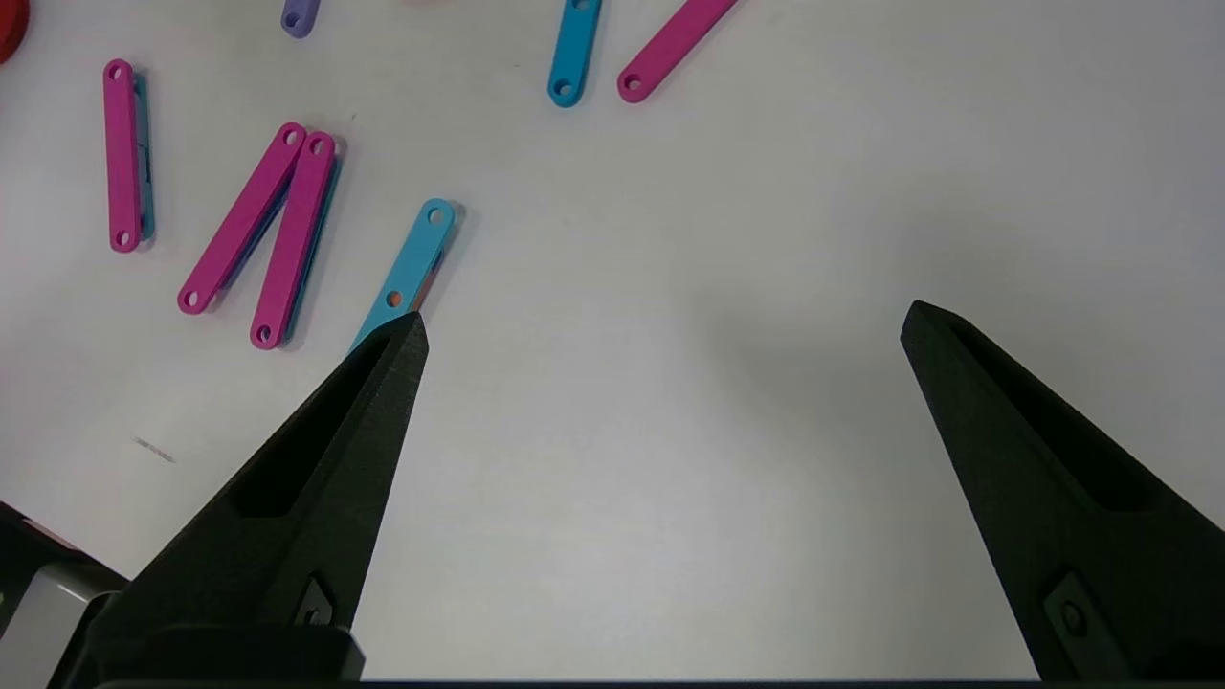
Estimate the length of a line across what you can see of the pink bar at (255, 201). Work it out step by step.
Physical span ≈ 12.9 cm
Edge pixels: (187, 313), (301, 126)
Apparent span = sqrt((301 - 187)^2 + (313 - 126)^2) = 219 px
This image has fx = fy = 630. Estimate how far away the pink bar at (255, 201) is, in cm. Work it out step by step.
Distance = focal length * physical span / apparent span = 630 * 12.9 / 219 = 37.1 cm
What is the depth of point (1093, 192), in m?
0.279
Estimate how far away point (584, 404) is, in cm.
31.5
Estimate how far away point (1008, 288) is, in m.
0.281
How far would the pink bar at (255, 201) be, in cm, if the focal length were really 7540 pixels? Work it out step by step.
Distance = focal length * physical span / apparent span = 7540 * 12.9 / 219 = 444.1 cm
